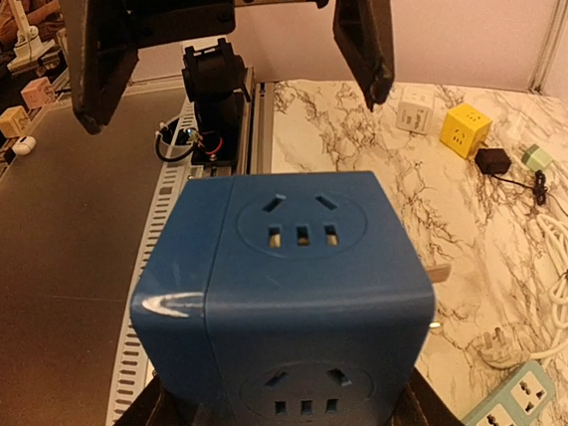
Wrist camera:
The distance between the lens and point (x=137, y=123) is 586 millimetres.
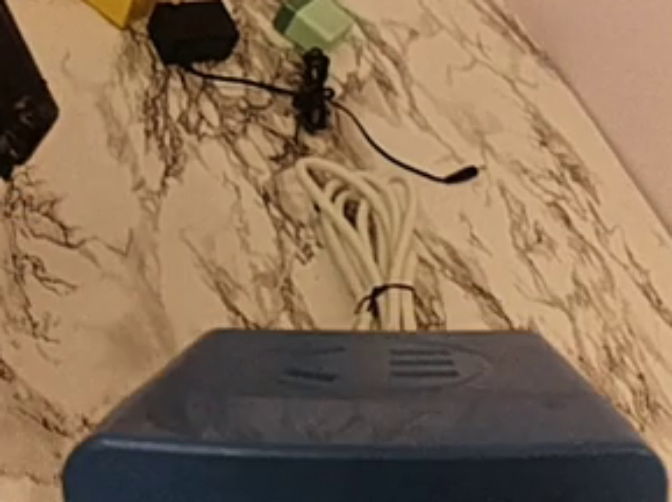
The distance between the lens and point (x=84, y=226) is 408 millimetres.
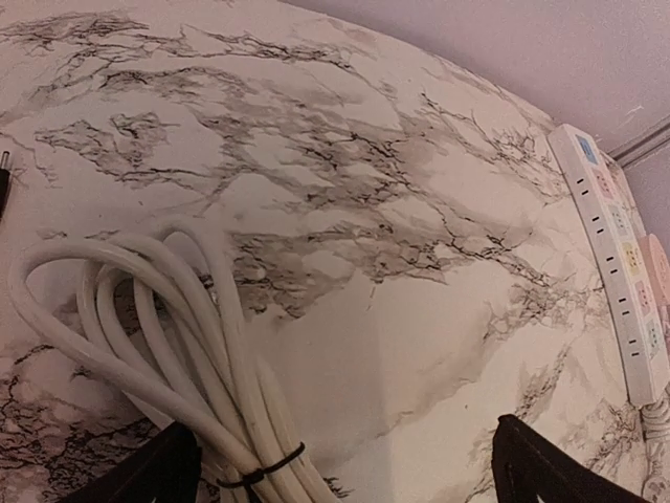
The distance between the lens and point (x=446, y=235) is 204 millimetres.
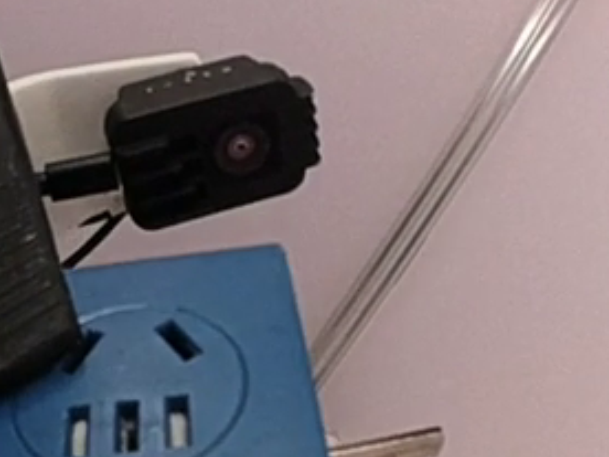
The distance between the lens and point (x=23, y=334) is 95 millimetres.
